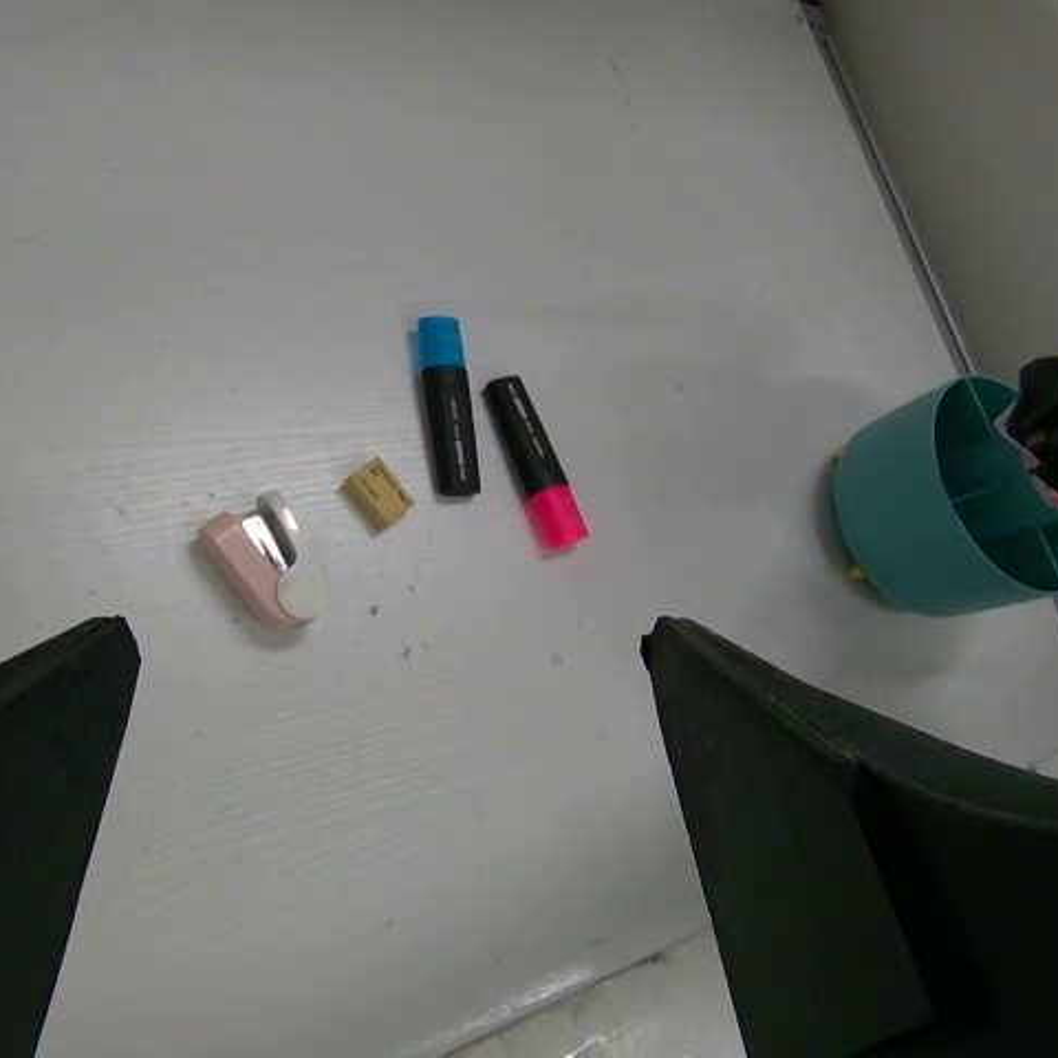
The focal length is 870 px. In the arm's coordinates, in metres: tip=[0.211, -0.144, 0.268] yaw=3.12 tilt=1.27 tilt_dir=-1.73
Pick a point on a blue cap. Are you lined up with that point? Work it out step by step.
Blue cap: pixel (441, 340)
Spot straight below the gripper: (180, 770)
Gap right in the image ≈ 0.121 m
Gap up in the image ≈ 0.237 m
Image right, in the arm's axes = (cos(yaw), sin(yaw)) = (cos(3.12), sin(3.12)) = (-1.000, 0.022)
Image up, in the arm's axes = (-sin(yaw), cos(yaw)) = (-0.022, -1.000)
Move = gap right × image right + gap up × image up = 0.121 × (-1.000, 0.022) + 0.237 × (-0.022, -1.000) = (-0.126, -0.234) m
Target = tip + move = (0.211, -0.144) + (-0.126, -0.234) = (0.085, -0.378) m
Distance to move = √((-0.126)² + (-0.234)²) = 0.266 m
Lined up (within 0.02 m)? 0.266 ≥ 0.02, so no
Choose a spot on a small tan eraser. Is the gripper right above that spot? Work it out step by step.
Small tan eraser: pixel (371, 486)
Spot straight below the gripper: (180, 770)
Gap right in the image ≈ 0.083 m
Gap up in the image ≈ 0.144 m
Image right, in the arm's axes = (cos(yaw), sin(yaw)) = (cos(3.12), sin(3.12)) = (-1.000, 0.022)
Image up, in the arm's axes = (-sin(yaw), cos(yaw)) = (-0.022, -1.000)
Move = gap right × image right + gap up × image up = 0.083 × (-1.000, 0.022) + 0.144 × (-0.022, -1.000) = (-0.086, -0.142) m
Target = tip + move = (0.211, -0.144) + (-0.086, -0.142) = (0.125, -0.286) m
Distance to move = √((-0.086)² + (-0.142)²) = 0.166 m
Lined up (within 0.02 m)? 0.166 ≥ 0.02, so no
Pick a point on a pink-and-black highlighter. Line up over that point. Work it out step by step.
Pink-and-black highlighter: pixel (554, 508)
Spot straight below the gripper: (180, 770)
Gap right in the image ≈ 0.191 m
Gap up in the image ≈ 0.147 m
Image right, in the arm's axes = (cos(yaw), sin(yaw)) = (cos(3.12), sin(3.12)) = (-1.000, 0.022)
Image up, in the arm's axes = (-sin(yaw), cos(yaw)) = (-0.022, -1.000)
Move = gap right × image right + gap up × image up = 0.191 × (-1.000, 0.022) + 0.147 × (-0.022, -1.000) = (-0.194, -0.143) m
Target = tip + move = (0.211, -0.144) + (-0.194, -0.143) = (0.017, -0.287) m
Distance to move = √((-0.194)² + (-0.143)²) = 0.241 m
Lined up already (within 0.02 m)? 0.241 ≥ 0.02, so no
